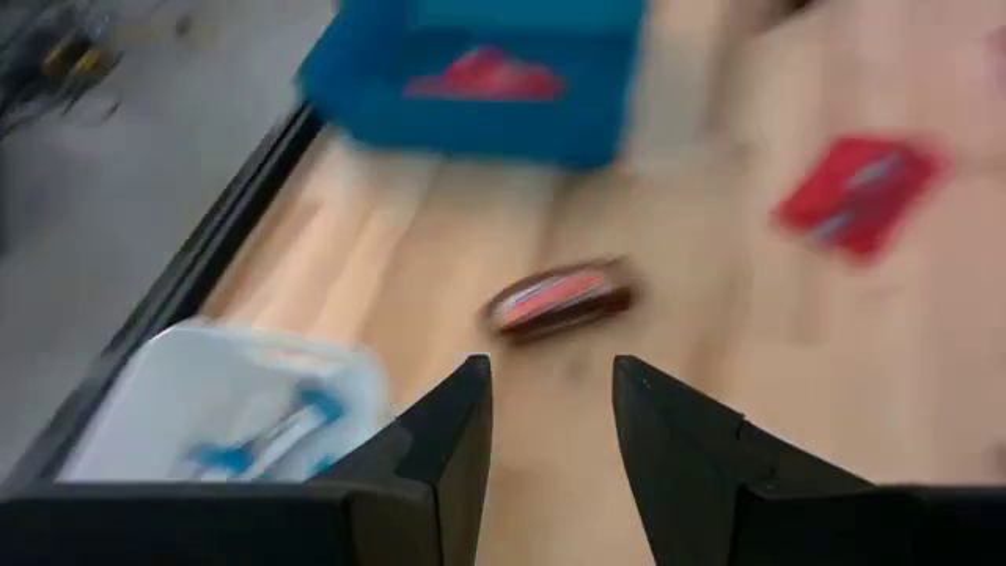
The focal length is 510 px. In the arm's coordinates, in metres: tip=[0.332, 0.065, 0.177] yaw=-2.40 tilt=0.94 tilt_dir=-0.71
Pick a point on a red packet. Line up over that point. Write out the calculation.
Red packet: pixel (846, 205)
Where the gripper would land: (585, 517)
Error right in the image ≈ 0.181 m
Error up in the image ≈ 0.179 m
Image right, in the arm's axes = (cos(yaw), sin(yaw)) = (cos(-2.40), sin(-2.40)) = (-0.737, -0.675)
Image up, in the arm's axes = (-sin(yaw), cos(yaw)) = (0.675, -0.737)
Move = error right * image right + error up * image up = 0.181 * (-0.737, -0.675) + 0.179 * (0.675, -0.737) = (-0.013, -0.254) m
Target = tip + move = (0.332, 0.065) + (-0.013, -0.254) = (0.319, -0.189) m
Length of the move = sqrt((-0.013)^2 + (-0.254)^2) = 0.254 m
Lined up to begin with (within 0.02 m)? 0.254 >= 0.02, so no
